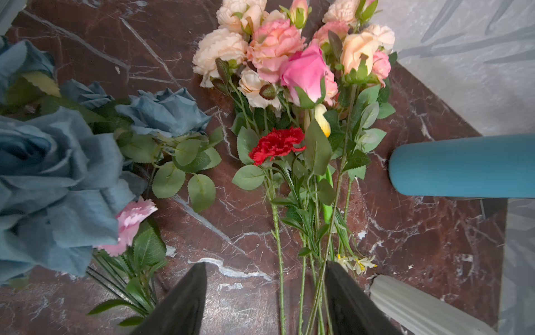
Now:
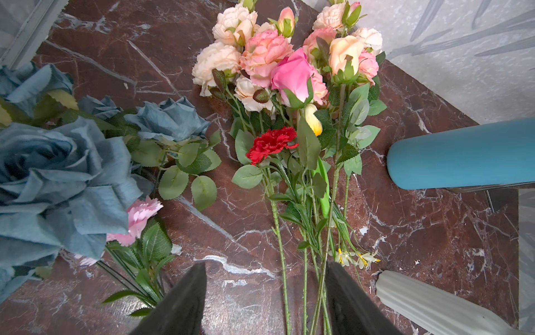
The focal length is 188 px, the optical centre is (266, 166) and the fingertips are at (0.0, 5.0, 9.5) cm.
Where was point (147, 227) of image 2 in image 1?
[139, 232]
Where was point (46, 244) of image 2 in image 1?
[18, 262]
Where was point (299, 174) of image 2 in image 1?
[304, 178]
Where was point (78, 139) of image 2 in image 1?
[58, 136]
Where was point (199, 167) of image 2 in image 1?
[197, 165]
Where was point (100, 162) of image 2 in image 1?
[85, 163]
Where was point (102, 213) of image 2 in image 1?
[88, 222]
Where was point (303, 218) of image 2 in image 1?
[304, 222]
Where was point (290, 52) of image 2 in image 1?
[303, 46]
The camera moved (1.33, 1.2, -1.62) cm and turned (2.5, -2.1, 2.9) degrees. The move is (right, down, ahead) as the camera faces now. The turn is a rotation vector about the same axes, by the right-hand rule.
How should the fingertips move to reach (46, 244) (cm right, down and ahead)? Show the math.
In image 1: (18, 262)
Lens distortion: small
Corrected for the turn = (18, 262) rotated by (-2.5, 2.1, -2.9) degrees = (36, 280)
Parallax in y = 280 - 244 = 36 px
Pixels from centre = 280 - 166 = 114 px
Depth = (focal length · move down - pixels from centre · move ahead) / parallax = (188 · 1.2 - 114 · (-1.62)) / 36 = (225.6 - (-184.68)) / 36 = 410.28 / 36 = 11.4 cm
Right of the camera ≈ -13.4 cm
Down from the camera ≈ 4.4 cm
From the fingertips = (right, down, depth) - fingertips = (-13.4, 4.4, 11.4) - (0.0, 5.0, 9.5) = (-13.4, -0.6, 1.9) cm
Between the fingers? no
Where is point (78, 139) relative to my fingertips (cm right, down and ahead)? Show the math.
In image 1: (58, 136)
Lens distortion: small
Corrected for the turn = (58, 136) rotated by (-2.5, 2.1, -2.9) degrees = (73, 155)
Parallax in y = 155 - 139 = 16 px
Pixels from centre = 155 - 166 = -11 px
Depth = (focal length · move down - pixels from centre · move ahead) / parallax = (188 · 1.2 - (-11) · (-1.62)) / 16 = (225.6 - 17.82) / 16 = 207.78 / 16 = 13.0 cm
Right of the camera = (x - centre x) · depth / focal length = (78 - 266) · 13.0 / 188 = -13.0 cm
Down from the camera = (y - centre y) · depth / focal length = (139 - 166) · 13.0 / 188 = -1.9 cm
From the fingertips = (right, down, depth) - fingertips = (-13.0, -1.9, 13.0) - (0.0, 5.0, 9.5) = (-13.0, -6.9, 3.5) cm
Between the fingers? no
